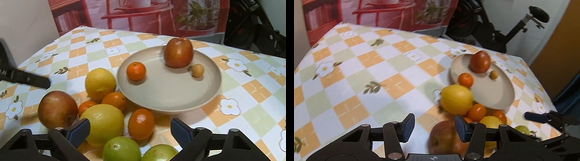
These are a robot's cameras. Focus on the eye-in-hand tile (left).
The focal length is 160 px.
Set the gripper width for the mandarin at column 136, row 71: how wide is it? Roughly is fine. 0.04 m
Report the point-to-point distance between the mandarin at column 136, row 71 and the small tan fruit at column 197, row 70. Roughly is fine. 0.12 m
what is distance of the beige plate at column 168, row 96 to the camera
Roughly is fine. 0.26 m
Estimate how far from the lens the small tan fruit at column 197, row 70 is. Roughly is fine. 0.27 m
